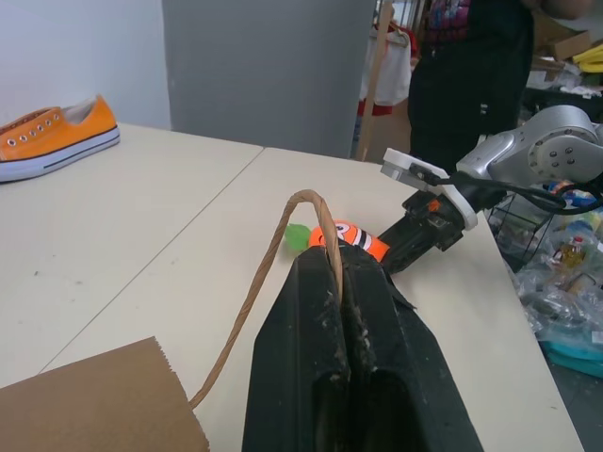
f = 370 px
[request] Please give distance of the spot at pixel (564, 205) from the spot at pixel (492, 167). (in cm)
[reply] 7.0
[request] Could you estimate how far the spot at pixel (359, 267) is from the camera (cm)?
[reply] 7.5
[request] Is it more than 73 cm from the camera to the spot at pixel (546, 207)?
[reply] Nope
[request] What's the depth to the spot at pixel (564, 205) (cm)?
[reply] 33.0
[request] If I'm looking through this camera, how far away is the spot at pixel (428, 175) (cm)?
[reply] 33.9
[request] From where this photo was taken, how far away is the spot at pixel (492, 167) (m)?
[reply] 0.350
